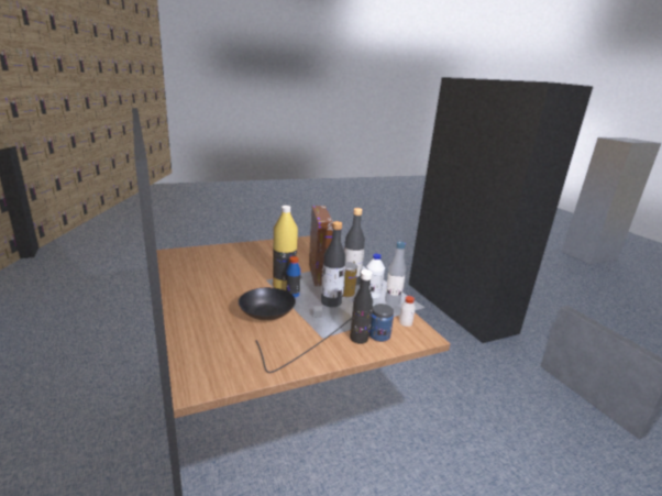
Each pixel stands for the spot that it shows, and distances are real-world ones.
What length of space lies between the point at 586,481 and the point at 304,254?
4.844 ft

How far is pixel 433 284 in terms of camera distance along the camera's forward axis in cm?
283.7

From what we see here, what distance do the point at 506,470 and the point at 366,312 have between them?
3.356ft

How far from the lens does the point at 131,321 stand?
2.430 meters

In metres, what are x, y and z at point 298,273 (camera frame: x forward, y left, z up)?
(1.462, 0.115, -0.091)

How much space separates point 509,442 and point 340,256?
1.179m

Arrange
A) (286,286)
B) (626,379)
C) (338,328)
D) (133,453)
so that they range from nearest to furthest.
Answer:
(338,328) → (286,286) → (133,453) → (626,379)

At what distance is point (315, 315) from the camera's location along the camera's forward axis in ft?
4.504

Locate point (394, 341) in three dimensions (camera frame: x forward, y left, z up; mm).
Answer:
(1283, -198, -294)

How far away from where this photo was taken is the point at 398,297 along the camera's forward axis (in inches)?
58.43

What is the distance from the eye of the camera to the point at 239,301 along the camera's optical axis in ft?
4.437

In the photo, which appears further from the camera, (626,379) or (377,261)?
(626,379)

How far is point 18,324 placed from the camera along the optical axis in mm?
2325

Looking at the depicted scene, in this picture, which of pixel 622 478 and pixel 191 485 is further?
pixel 622 478

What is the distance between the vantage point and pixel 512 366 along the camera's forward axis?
2.275m

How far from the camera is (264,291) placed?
1449 mm

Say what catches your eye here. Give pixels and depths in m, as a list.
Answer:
- bottle (294, 277): 1.460 m
- box (319, 241): 1.513 m
- bowl (266, 302): 1.433 m

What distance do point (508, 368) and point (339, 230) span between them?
1.494 m
